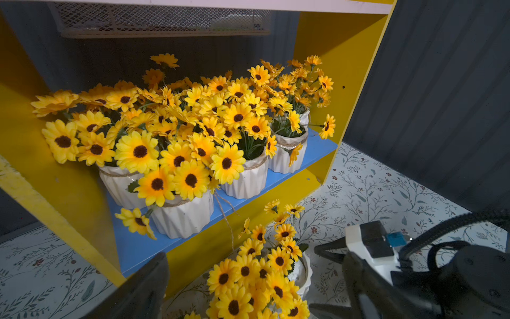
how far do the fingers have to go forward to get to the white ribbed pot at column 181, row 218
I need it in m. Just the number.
0.113

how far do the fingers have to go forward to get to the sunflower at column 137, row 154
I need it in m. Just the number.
0.085

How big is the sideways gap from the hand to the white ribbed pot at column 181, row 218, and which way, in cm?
left by 9.6

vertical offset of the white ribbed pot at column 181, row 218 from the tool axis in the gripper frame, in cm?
down by 8.2

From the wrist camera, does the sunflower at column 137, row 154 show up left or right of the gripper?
left

